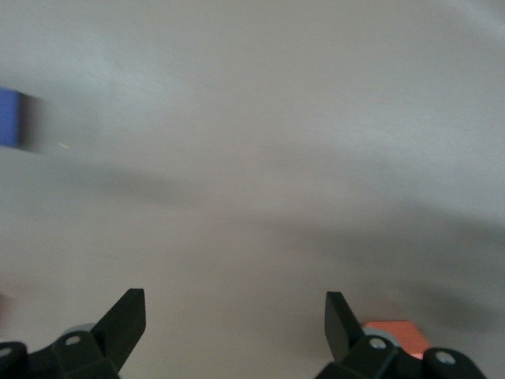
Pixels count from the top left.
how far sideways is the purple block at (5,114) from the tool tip 9.8 in to the left
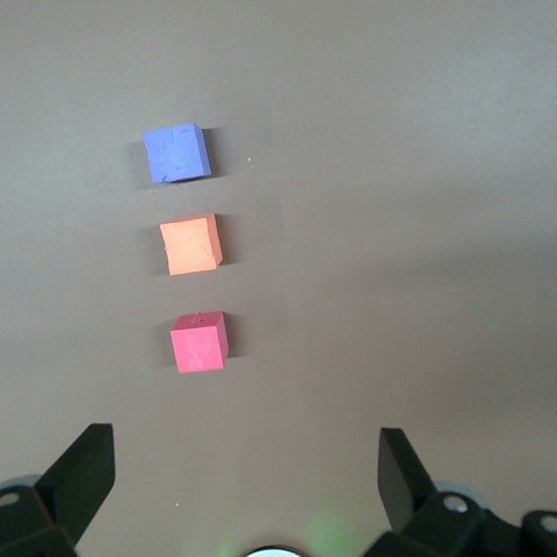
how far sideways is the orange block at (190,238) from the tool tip 3.6 in to the left
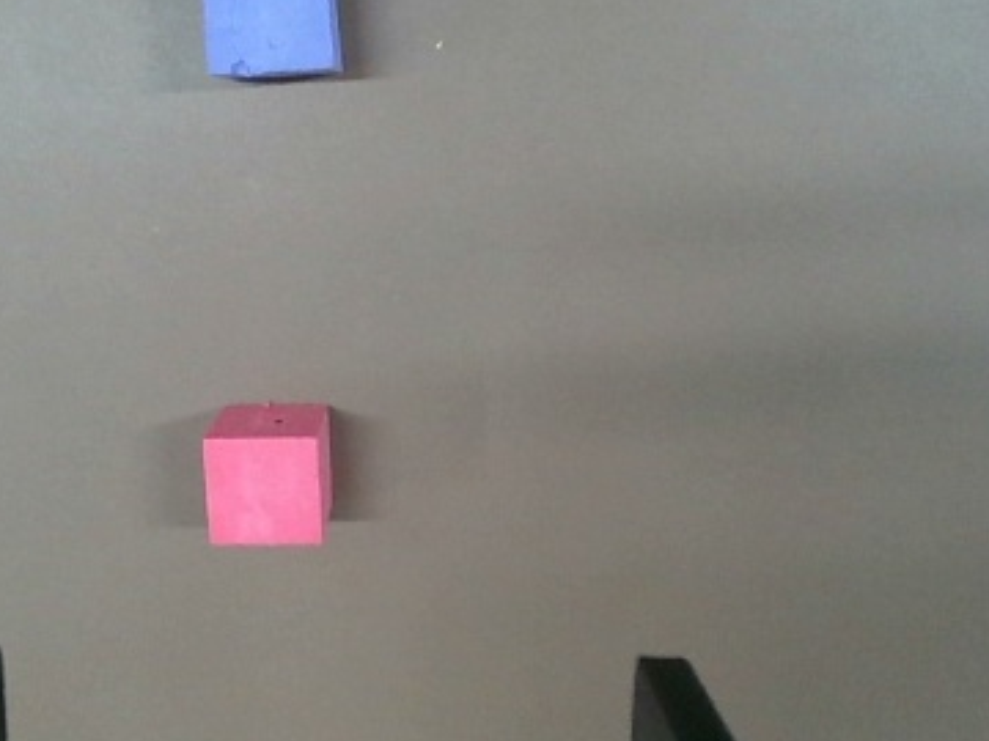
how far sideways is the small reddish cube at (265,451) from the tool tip 2.1 in to the left
